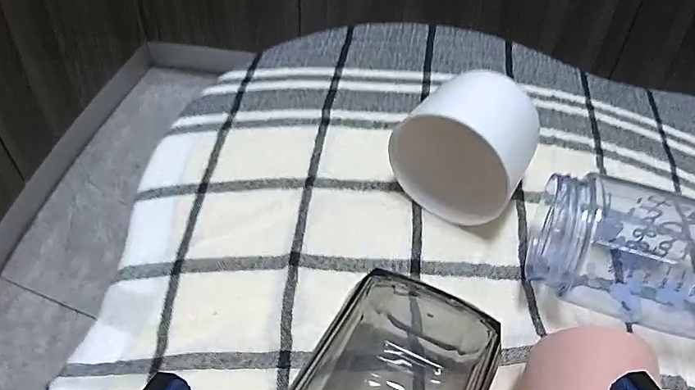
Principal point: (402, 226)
Express the location of the white cup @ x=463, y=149 relative to the camera as a 3D vector in millimetres, with the axes being x right, y down, z forward.
Answer: 29, -40, 233
